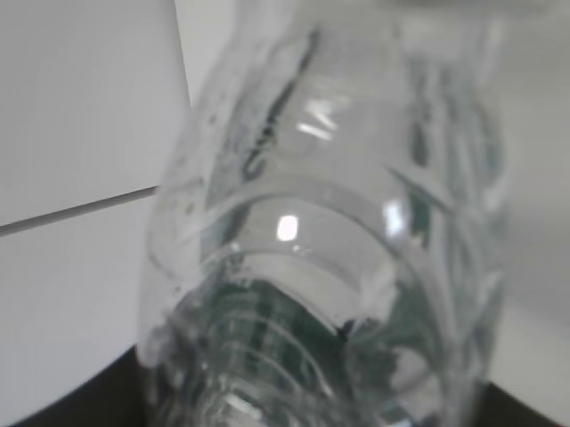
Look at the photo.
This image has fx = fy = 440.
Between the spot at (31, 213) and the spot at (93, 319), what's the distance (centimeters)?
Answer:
11.2 centimeters
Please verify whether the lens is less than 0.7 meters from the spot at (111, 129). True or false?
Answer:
true
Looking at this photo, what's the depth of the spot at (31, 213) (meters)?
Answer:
0.342 meters
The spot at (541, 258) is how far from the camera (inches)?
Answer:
7.8 inches
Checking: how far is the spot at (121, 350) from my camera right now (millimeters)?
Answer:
415 millimeters
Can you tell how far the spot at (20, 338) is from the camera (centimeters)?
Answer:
35.5 centimeters
